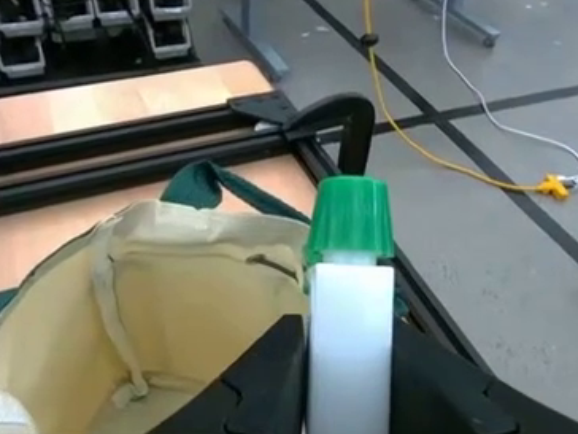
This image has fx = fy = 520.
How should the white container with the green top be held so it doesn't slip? Grip its sides firmly and evenly.
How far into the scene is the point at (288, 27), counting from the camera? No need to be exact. about 2.7m
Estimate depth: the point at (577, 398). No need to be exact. about 1.3m
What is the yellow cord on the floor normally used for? A cord like that is normally used to carry electrical power to equipment.
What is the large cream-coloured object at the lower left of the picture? It is an open fabric bag with dark green trim.
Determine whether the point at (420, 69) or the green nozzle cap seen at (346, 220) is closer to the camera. the green nozzle cap seen at (346, 220)
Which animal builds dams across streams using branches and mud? Beavers build dams across streams using branches and mud.
